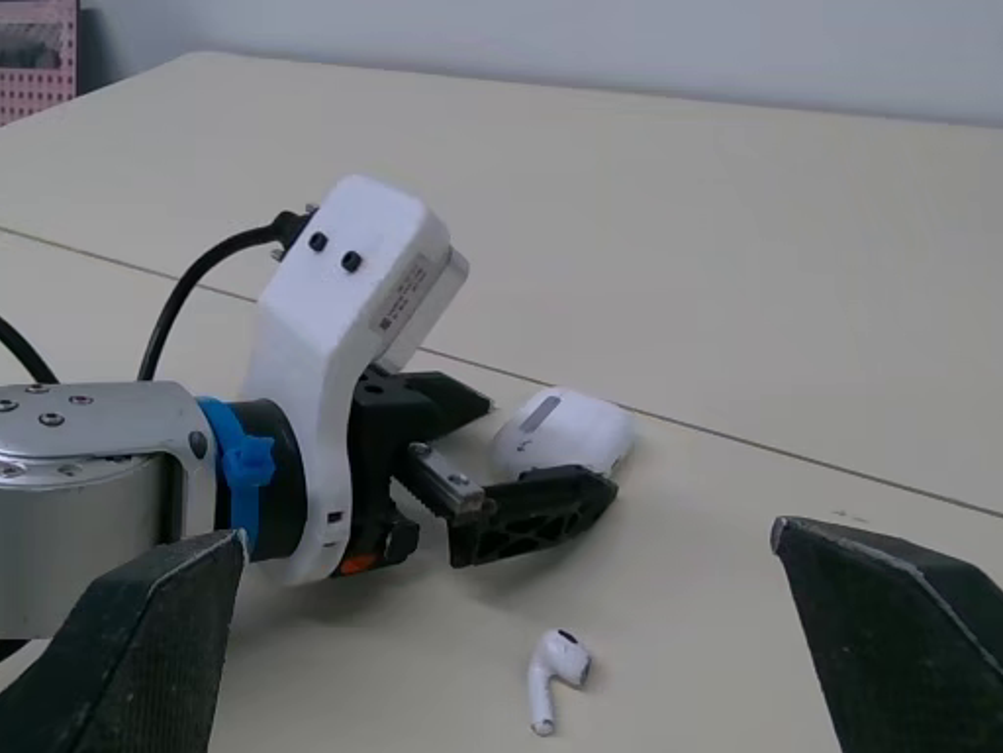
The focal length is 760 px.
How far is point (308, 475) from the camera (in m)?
0.203
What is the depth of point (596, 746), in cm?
20.9
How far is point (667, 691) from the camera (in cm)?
22.0
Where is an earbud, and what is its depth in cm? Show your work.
Position in the image: (559, 667)
Opposite edges: (530, 724), (573, 638)
Apparent span = √((573 - 530)² + (724 - 638)²) = 96 px
Real span ≈ 2.8 cm
Distance from the camera = focal length × real span / apparent span = 760 × 2.8 / 96 = 22.2 cm
